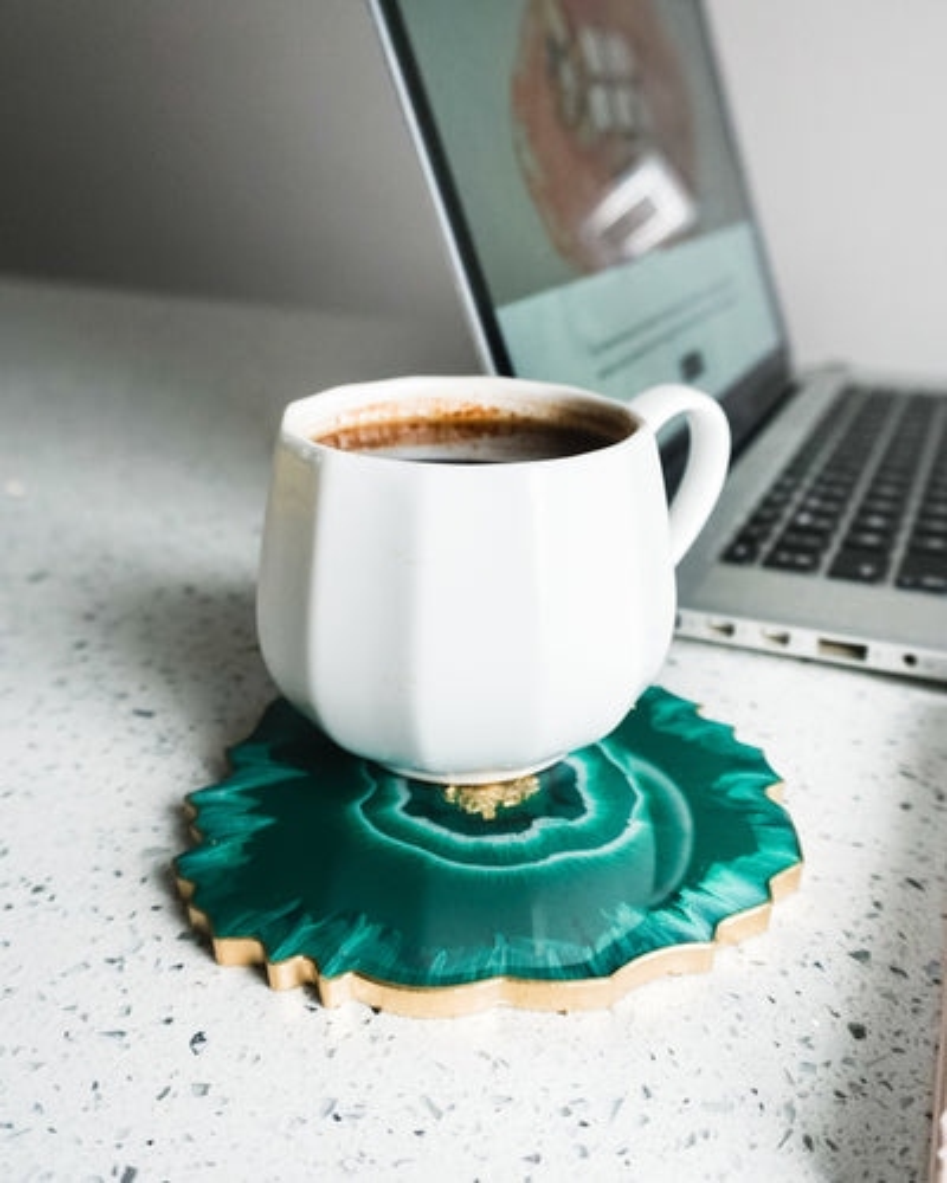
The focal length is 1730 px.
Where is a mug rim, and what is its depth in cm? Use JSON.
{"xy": [455, 393], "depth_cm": 40.3}
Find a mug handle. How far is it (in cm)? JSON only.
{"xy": [697, 457], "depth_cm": 39.8}
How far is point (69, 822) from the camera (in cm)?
38.1
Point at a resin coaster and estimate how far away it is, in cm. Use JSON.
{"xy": [491, 864], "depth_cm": 34.9}
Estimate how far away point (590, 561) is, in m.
0.347
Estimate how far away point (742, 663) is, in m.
0.462
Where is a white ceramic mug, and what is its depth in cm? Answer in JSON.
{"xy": [477, 576], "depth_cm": 33.9}
